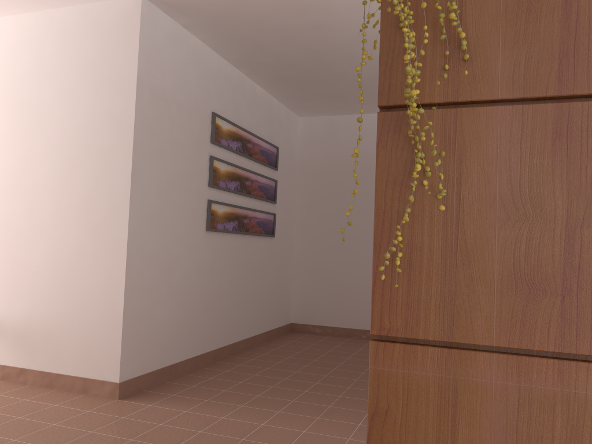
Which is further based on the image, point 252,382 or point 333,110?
point 333,110

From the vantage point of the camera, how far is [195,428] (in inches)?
104

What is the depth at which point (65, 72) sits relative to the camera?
3389mm

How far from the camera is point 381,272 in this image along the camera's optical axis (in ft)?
2.90

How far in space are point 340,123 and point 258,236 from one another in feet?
5.83

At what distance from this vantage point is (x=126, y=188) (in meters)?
3.16

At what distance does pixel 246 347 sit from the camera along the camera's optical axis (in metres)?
4.76

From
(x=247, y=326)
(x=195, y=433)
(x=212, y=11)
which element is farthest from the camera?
(x=247, y=326)

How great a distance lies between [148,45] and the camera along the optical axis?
3297 millimetres

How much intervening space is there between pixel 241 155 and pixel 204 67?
0.89m

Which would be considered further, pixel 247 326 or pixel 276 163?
pixel 276 163

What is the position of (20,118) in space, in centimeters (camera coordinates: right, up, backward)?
(-188, 71, -350)

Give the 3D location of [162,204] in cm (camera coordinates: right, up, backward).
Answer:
(-90, 12, -348)

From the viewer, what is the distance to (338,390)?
11.4 feet

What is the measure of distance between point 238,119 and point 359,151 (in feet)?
5.73

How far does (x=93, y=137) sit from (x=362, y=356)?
9.62ft

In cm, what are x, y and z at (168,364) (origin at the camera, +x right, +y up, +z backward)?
(-89, -100, -358)

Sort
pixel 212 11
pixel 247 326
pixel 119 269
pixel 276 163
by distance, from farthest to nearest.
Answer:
pixel 276 163, pixel 247 326, pixel 212 11, pixel 119 269

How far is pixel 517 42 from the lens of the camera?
0.83 metres

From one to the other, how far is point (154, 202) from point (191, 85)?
972 millimetres

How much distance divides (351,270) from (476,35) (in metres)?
4.94

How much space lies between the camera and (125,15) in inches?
128
